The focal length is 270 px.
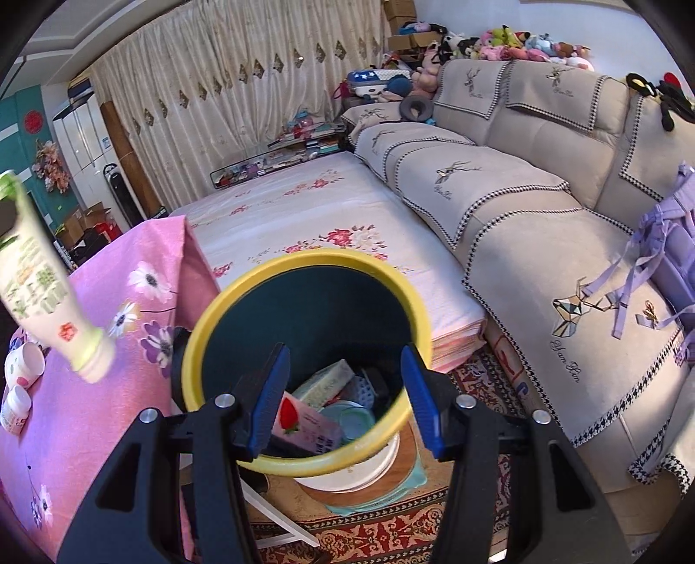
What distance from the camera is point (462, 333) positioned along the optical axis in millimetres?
765

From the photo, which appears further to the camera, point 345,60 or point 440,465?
point 345,60

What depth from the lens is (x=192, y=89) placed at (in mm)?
1809

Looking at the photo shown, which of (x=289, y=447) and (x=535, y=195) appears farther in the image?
(x=535, y=195)

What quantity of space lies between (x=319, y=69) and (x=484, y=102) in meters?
1.708

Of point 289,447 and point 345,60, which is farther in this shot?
point 345,60

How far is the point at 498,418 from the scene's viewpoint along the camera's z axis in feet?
0.222

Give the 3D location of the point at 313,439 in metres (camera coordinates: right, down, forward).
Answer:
(-0.034, 0.171, 0.256)

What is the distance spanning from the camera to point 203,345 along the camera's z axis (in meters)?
0.252

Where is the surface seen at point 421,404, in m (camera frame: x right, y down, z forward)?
(0.027, 0.043, 0.086)

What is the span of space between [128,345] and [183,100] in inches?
113.56

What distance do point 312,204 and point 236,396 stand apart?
5.050 feet

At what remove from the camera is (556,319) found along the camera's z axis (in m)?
0.440

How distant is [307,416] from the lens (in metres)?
0.264

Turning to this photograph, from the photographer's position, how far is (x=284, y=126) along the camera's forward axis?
238.2 cm

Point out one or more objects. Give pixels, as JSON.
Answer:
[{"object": "sofa cover", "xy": [577, 342]}]

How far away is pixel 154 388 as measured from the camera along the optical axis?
0.195m

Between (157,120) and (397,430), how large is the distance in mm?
3131
